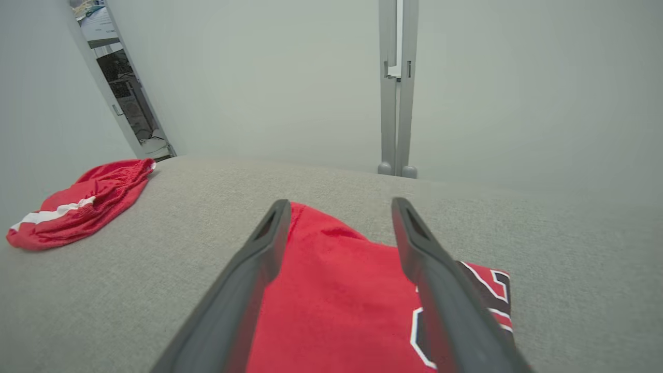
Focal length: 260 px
- the point at column 590, row 111/the point at column 219, row 57 farther from lens: the point at column 219, row 57
- farther target (the point at column 461, row 49, the point at column 478, row 270): the point at column 461, row 49
- depth to the point at column 445, row 153: 65cm
- range to the point at column 255, row 59: 74cm
- estimated 3D distance, the point at column 478, row 270 to the point at column 445, row 153: 50cm
- distance camera to the point at column 423, row 146: 67cm
